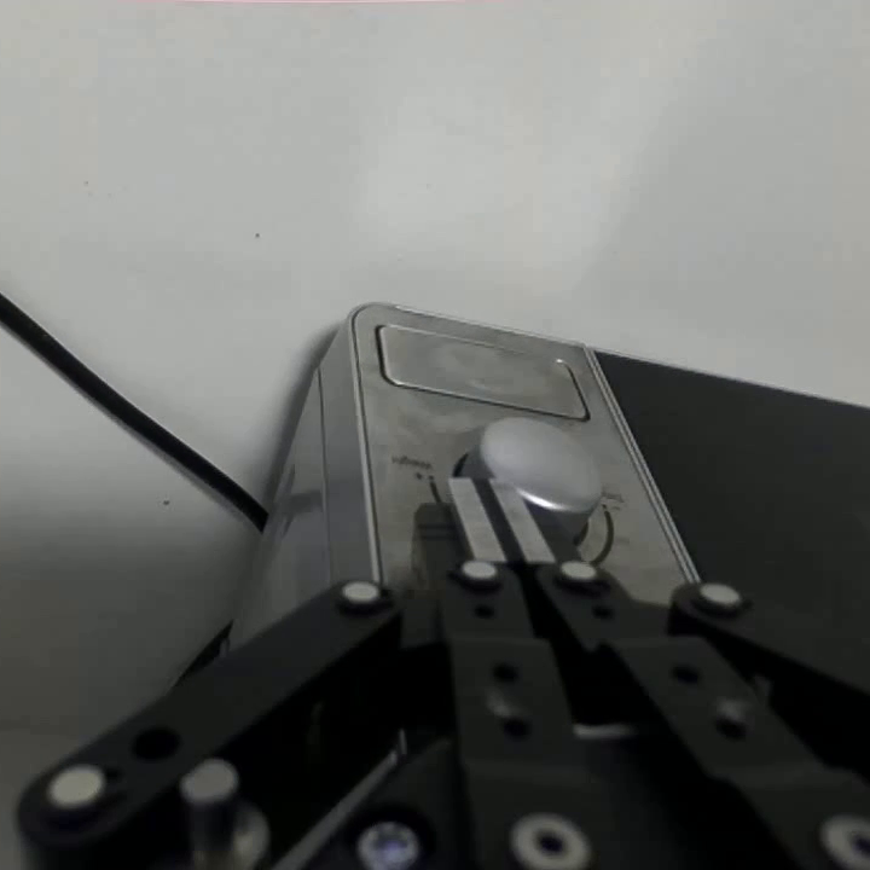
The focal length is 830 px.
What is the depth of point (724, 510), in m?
0.214
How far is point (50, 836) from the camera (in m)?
0.077
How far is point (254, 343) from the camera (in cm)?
27.1
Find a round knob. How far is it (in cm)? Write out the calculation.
Pixel: (531, 454)
Edge pixels: (482, 434), (600, 499)
Span in the image = sqrt((600 - 482)^2 + (499 - 434)^2) = 135 px
True span: about 3.0 cm
Distance = focal length * true span / span in the image = 830 * 3.0 / 135 = 18.4 cm
